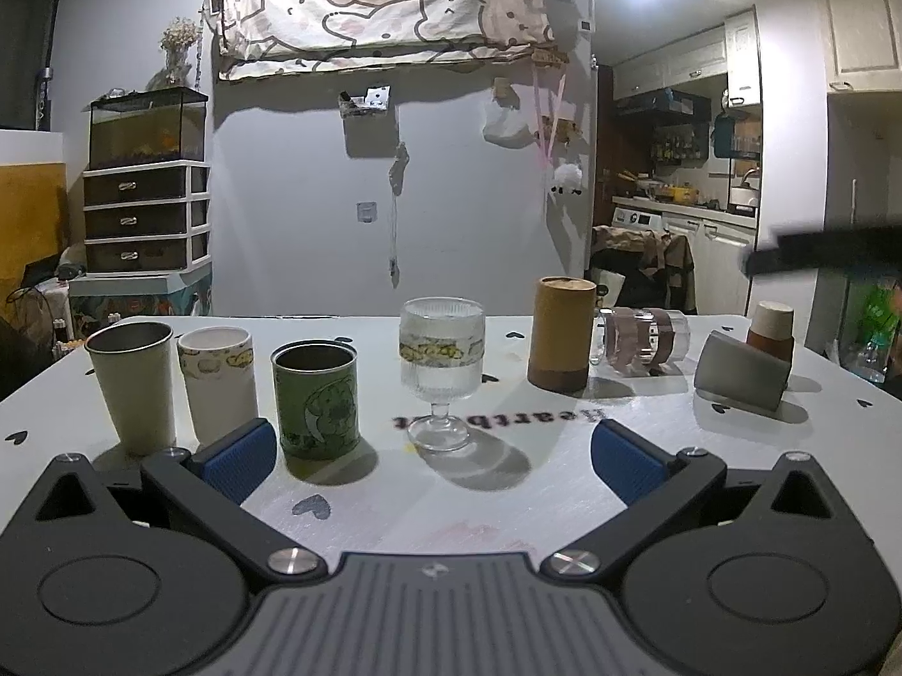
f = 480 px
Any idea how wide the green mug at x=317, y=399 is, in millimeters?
roughly 67 millimeters
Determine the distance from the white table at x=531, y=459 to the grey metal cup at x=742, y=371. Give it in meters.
roughly 0.285 meters
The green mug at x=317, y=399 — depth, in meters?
roughly 0.361 meters
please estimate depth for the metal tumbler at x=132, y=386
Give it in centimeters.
roughly 32.7 centimeters
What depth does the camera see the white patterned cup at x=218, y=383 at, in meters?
roughly 0.341 meters
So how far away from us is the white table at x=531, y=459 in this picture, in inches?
roughly 15.1 inches
